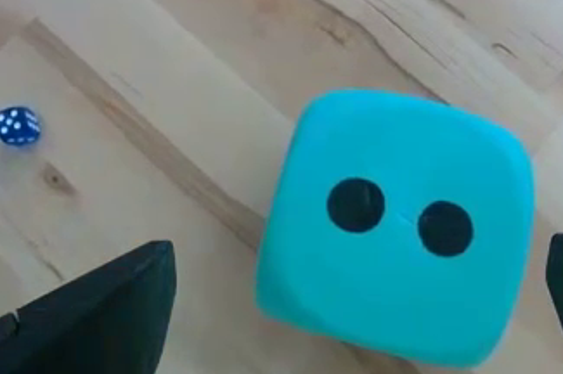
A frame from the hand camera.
Query: How wide do my fingers need to spread to hold the teal die?
A) 5.4 cm
B) 8.0 cm
C) 3.6 cm
Result: B
Query: Give me the range from the camera to the teal die.
A) 17.2 cm
B) 7.8 cm
Result: A
